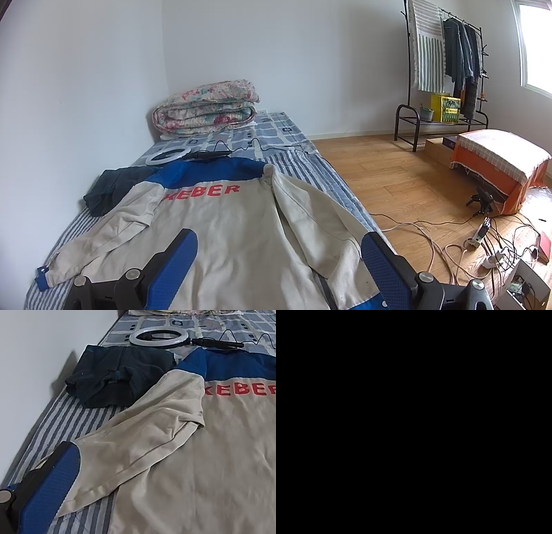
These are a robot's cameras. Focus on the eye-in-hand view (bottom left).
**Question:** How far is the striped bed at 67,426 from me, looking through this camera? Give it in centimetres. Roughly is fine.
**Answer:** Looks like 61 centimetres.

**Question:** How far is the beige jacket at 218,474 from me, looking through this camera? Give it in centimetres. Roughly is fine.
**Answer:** Looks like 45 centimetres.

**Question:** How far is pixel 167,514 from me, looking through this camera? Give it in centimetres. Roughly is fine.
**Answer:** Looks like 40 centimetres.

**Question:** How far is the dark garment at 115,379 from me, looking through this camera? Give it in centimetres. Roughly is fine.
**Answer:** Looks like 66 centimetres.

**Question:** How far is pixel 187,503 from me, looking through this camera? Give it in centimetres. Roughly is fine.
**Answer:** Looks like 41 centimetres.

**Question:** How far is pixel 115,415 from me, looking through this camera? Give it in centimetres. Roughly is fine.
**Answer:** Looks like 58 centimetres.

